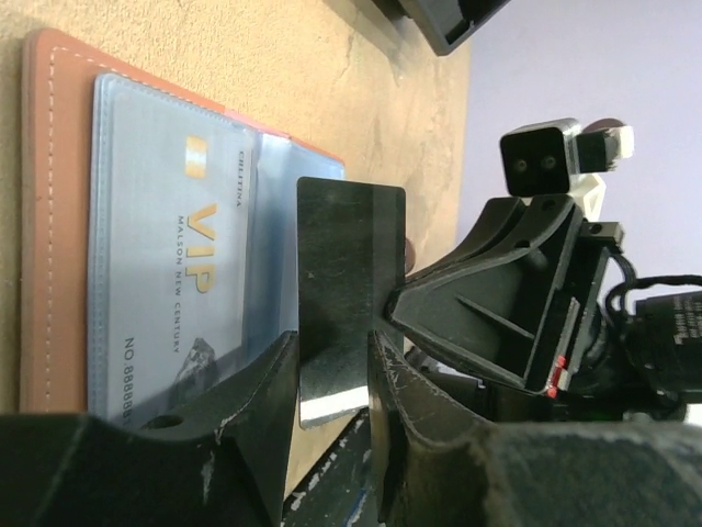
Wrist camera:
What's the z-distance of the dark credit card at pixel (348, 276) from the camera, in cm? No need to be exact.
16 centimeters.
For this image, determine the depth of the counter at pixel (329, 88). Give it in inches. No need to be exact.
8 inches.
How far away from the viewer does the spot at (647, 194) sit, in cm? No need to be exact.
57 centimeters.
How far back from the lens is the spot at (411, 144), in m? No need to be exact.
0.36 meters.
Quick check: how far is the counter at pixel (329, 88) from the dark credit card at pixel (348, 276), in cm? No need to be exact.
11 centimeters.
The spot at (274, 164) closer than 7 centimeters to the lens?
No.
